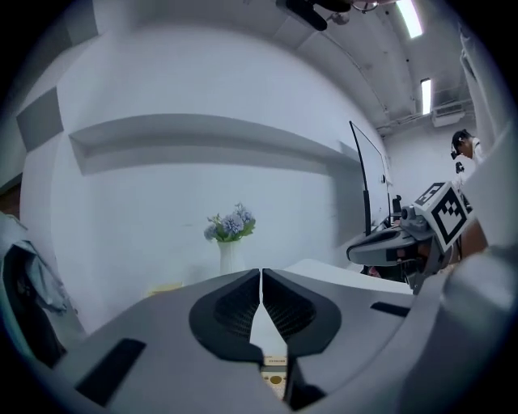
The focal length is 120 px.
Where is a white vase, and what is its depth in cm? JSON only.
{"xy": [232, 262], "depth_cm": 35.8}
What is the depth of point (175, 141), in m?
0.50
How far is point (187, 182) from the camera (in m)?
0.53
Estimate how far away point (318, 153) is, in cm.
91.7
